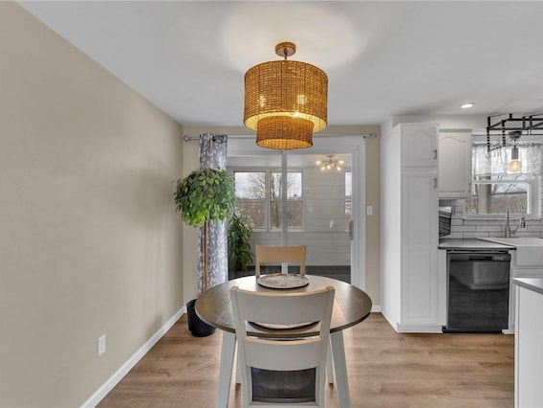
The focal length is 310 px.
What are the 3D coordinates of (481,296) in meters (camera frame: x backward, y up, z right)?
(-3.06, -0.95, 2.17)

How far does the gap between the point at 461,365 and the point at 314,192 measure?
2330 millimetres

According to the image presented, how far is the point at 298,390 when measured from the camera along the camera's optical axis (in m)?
1.40

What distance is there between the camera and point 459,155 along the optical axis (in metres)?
3.25

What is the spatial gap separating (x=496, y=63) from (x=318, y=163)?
84.9 inches

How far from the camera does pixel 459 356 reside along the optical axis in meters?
2.64

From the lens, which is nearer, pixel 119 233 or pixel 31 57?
pixel 31 57

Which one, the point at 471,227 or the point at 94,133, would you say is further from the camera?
the point at 471,227

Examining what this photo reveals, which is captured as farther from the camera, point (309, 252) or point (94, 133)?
point (309, 252)

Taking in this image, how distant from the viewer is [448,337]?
9.92ft

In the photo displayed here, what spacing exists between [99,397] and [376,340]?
2358mm

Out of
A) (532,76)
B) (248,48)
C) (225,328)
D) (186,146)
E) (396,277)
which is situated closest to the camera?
(225,328)

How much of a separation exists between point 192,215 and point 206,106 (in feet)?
3.55

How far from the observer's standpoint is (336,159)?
3.92 meters

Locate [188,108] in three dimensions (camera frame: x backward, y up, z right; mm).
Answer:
(-3147, 968, -838)

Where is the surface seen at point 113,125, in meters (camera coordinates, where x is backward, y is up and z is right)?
(-2.35, 0.59, -1.19)

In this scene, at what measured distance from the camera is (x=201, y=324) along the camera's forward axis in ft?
10.2

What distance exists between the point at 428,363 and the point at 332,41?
8.58 ft

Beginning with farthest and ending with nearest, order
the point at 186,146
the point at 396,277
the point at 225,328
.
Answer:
the point at 186,146, the point at 396,277, the point at 225,328

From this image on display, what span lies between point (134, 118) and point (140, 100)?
214 millimetres

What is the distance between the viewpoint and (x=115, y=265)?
2.37m

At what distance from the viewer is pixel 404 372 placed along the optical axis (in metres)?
2.42

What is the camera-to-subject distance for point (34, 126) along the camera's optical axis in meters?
1.63
